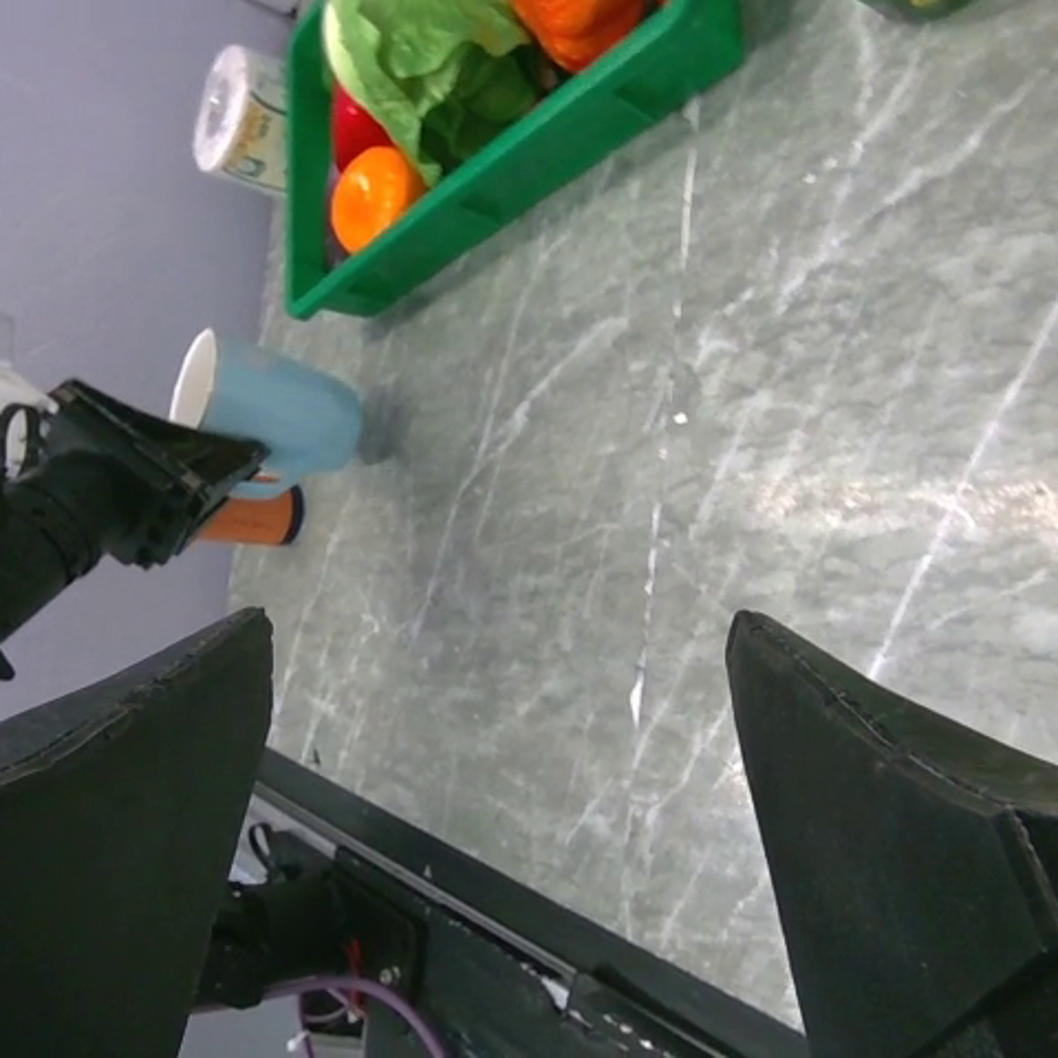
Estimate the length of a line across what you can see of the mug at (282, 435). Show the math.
True size ≈ 12.2 cm
Edge pixels: (174, 391), (347, 462)
Size in pixels = √((347 − 174)² + (462 − 391)²) = 187 px
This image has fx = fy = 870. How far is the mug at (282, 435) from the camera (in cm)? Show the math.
Distance = focal length × true size ÷ size in pixels = 870 × 12.2 ÷ 187 = 56.8 cm
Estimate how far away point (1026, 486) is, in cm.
30.6
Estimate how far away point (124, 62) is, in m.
0.76
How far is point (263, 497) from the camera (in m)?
0.61
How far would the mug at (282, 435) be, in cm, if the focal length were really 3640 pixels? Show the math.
Distance = focal length × true size ÷ size in pixels = 3640 × 12.2 ÷ 187 = 237.5 cm
